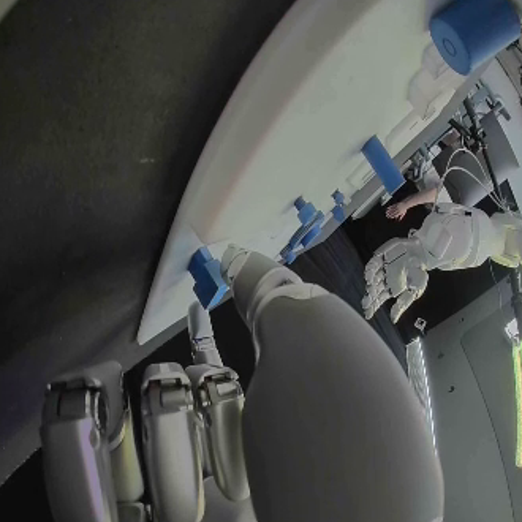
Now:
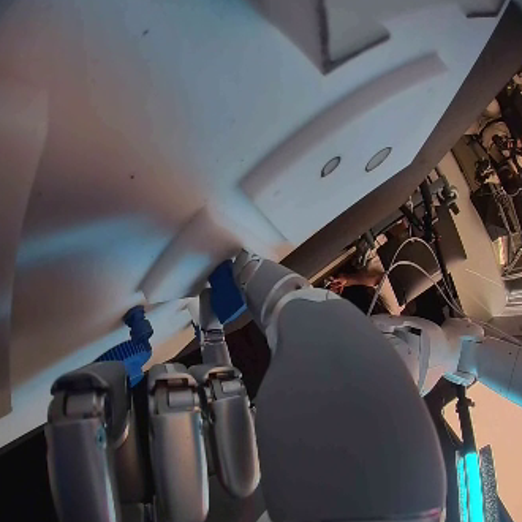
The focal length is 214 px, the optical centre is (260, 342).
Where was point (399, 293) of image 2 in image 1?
[456, 199]
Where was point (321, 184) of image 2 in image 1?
[407, 131]
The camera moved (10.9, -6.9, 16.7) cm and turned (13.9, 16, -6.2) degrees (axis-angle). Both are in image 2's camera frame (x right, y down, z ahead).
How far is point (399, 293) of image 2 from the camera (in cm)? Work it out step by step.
Same point in image 1: (456, 199)
Lens distortion: too large to triangulate
Depth ≈ 117.9 cm
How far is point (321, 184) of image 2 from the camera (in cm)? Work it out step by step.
Same point in image 1: (407, 131)
Lens distortion: too large to triangulate
Depth ≈ 10.9 cm
